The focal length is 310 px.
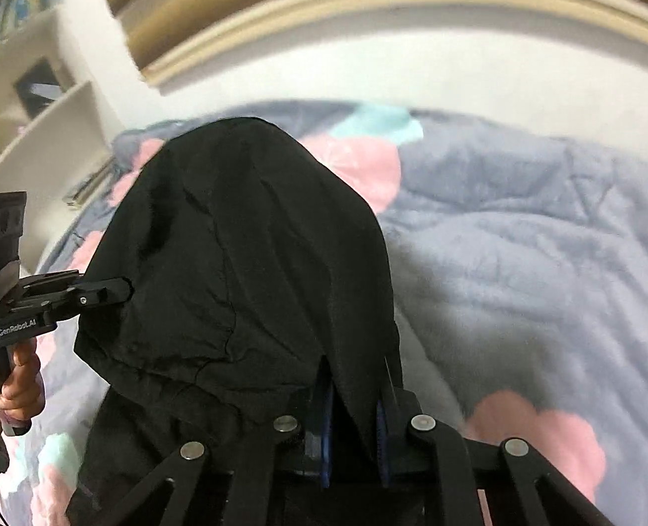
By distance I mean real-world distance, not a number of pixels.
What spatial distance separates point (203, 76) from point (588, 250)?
2.564 ft

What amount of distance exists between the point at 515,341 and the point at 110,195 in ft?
3.416

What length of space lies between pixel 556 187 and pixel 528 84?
18.5 centimetres

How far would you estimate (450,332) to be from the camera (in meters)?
0.266

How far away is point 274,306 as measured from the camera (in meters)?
0.140

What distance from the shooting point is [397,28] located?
0.365 m

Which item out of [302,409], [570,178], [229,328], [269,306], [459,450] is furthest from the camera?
[570,178]

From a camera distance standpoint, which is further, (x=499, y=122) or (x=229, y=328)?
(x=499, y=122)

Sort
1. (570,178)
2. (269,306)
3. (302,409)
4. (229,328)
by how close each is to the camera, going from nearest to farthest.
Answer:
(302,409) → (269,306) → (229,328) → (570,178)

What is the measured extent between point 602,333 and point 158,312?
15.11 inches

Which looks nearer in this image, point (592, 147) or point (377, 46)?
point (592, 147)

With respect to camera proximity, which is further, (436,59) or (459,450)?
(436,59)

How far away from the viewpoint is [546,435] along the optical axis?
6.89 inches

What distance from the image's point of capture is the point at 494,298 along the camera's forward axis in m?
0.270

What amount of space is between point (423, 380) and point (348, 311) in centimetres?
18.4

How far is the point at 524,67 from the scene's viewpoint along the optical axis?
12.47 inches

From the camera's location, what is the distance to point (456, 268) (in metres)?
0.307

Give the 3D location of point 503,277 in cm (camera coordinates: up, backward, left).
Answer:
(-1.2, -27.8, -18.3)

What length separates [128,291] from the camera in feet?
0.643

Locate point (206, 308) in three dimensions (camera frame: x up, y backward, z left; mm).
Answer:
(-29, -193, 78)

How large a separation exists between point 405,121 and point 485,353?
37.8 cm

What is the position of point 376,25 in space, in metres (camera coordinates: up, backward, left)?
(0.378, -0.375, -0.070)

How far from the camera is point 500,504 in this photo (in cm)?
4.6
